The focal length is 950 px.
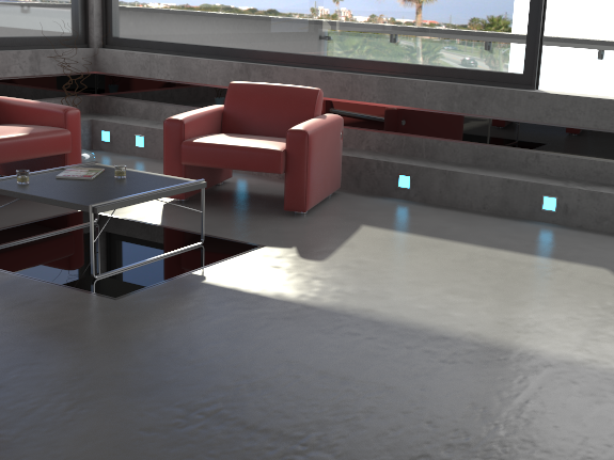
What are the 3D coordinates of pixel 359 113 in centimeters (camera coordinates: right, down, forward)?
(47, -104, 846)

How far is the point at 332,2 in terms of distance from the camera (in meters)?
8.61

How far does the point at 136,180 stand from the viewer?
615cm

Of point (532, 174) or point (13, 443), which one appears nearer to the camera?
point (13, 443)

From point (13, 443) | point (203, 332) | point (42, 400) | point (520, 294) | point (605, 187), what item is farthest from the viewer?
point (605, 187)

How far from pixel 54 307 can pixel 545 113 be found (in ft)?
14.2

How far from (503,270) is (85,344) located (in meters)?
2.71

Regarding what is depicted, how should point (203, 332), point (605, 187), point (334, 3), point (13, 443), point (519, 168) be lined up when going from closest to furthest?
point (13, 443)
point (203, 332)
point (605, 187)
point (519, 168)
point (334, 3)

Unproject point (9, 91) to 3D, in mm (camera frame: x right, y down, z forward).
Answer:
(-2784, -1301, 9121)

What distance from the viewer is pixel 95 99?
10088 mm

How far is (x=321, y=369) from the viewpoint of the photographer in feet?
14.1

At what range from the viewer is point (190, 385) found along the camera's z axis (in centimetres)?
408

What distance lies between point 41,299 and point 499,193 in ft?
12.6

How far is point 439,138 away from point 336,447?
492 cm

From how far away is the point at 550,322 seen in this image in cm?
501

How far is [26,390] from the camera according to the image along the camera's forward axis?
3.99 metres

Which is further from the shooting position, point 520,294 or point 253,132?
point 253,132

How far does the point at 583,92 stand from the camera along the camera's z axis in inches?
385

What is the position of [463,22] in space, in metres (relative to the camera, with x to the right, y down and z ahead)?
(1.33, -1.76, 7.98)

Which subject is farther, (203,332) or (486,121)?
(486,121)

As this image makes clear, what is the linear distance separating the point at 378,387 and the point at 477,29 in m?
4.64

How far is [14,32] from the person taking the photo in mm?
9256

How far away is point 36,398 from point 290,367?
1092mm
